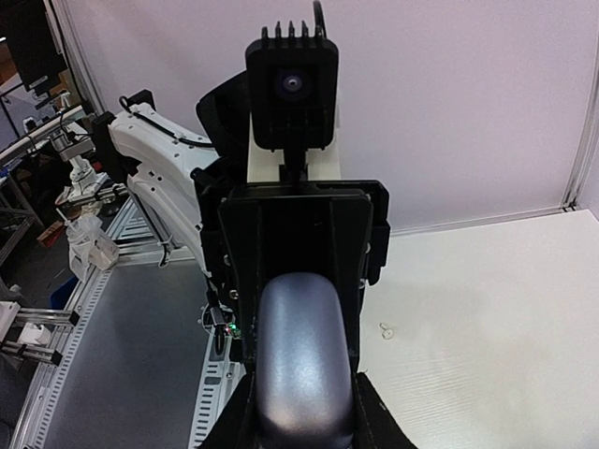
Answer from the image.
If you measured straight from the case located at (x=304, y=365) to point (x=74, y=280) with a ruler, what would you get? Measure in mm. 1595 millimetres.
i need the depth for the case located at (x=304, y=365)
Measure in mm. 72 millimetres.
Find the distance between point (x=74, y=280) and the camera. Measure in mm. 1232 millimetres.
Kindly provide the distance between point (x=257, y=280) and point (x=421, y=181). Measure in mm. 580 millimetres.
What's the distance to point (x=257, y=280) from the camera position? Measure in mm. 120 millimetres.
